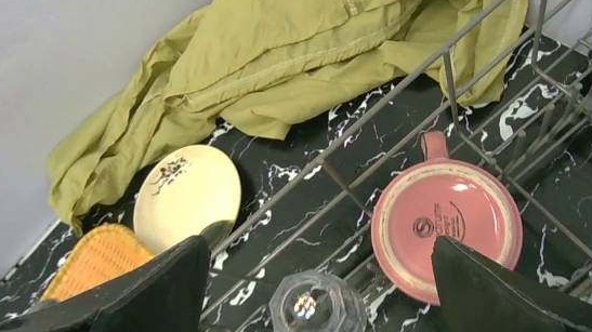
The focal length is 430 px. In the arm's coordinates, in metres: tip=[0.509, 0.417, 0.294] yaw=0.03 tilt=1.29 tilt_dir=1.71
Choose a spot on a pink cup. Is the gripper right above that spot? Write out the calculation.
Pink cup: pixel (445, 196)
Going straight down, the gripper lands at: (425, 318)
Offset right in the picture ≈ 0.040 m
Offset up in the picture ≈ 0.053 m
Picture right, in the arm's axes = (cos(yaw), sin(yaw)) = (cos(0.03), sin(0.03)) = (1.000, 0.030)
Picture up, in the arm's axes = (-sin(yaw), cos(yaw)) = (-0.030, 1.000)
Move = offset right · picture right + offset up · picture up = 0.040 · (1.000, 0.030) + 0.053 · (-0.030, 1.000) = (0.038, 0.054) m
Goal = tip + move = (0.509, 0.417) + (0.038, 0.054) = (0.547, 0.471) m
Length of the move = √(0.038² + 0.054²) = 0.066 m
Lined up (within 0.02 m)? 0.066 ≥ 0.02, so no
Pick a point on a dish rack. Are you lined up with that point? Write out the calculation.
Dish rack: pixel (577, 106)
Going straight down, the gripper lands at: (425, 318)
Offset right in the picture ≈ 0.149 m
Offset up in the picture ≈ 0.159 m
Picture right, in the arm's axes = (cos(yaw), sin(yaw)) = (cos(0.03), sin(0.03)) = (1.000, 0.030)
Picture up, in the arm's axes = (-sin(yaw), cos(yaw)) = (-0.030, 1.000)
Move = offset right · picture right + offset up · picture up = 0.149 · (1.000, 0.030) + 0.159 · (-0.030, 1.000) = (0.144, 0.163) m
Goal = tip + move = (0.509, 0.417) + (0.144, 0.163) = (0.653, 0.580) m
Length of the move = √(0.144² + 0.163²) = 0.217 m
Lined up (within 0.02 m)? 0.217 ≥ 0.02, so no
